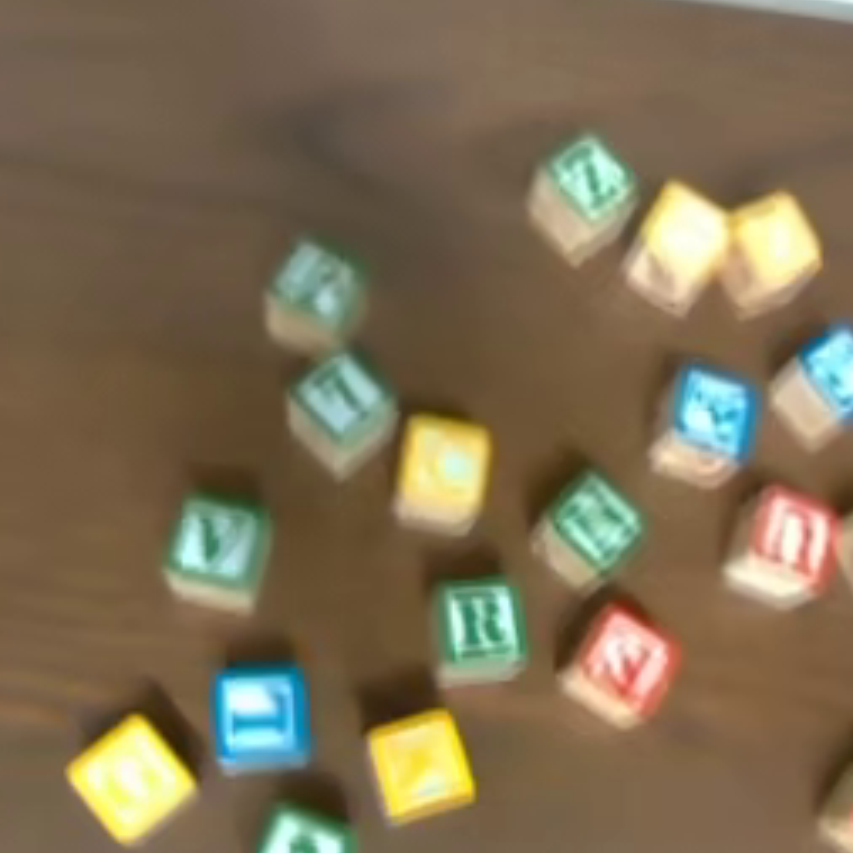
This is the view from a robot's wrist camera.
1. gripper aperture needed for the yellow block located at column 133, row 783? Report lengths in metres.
0.032m
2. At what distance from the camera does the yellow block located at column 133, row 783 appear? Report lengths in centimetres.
36.0cm
